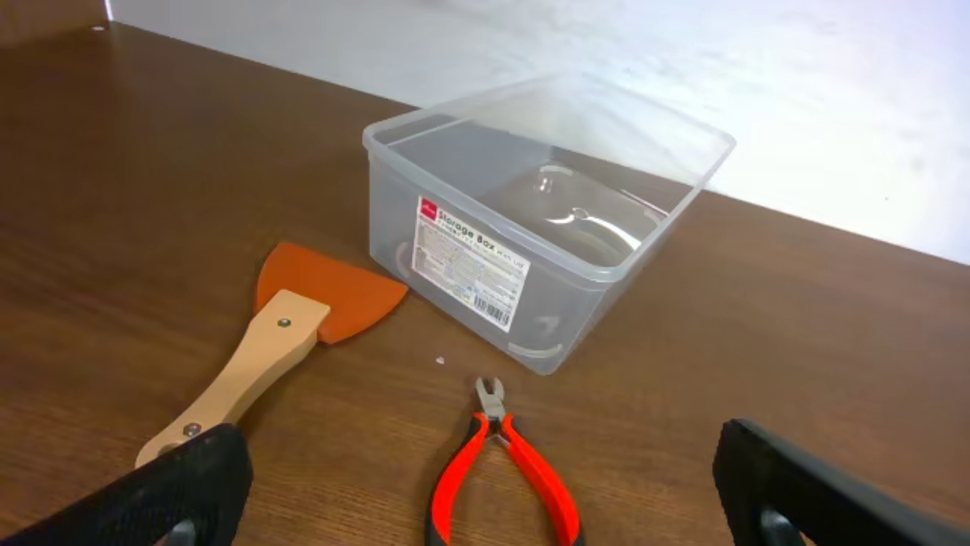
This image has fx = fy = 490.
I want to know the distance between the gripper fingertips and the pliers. 18.7cm.
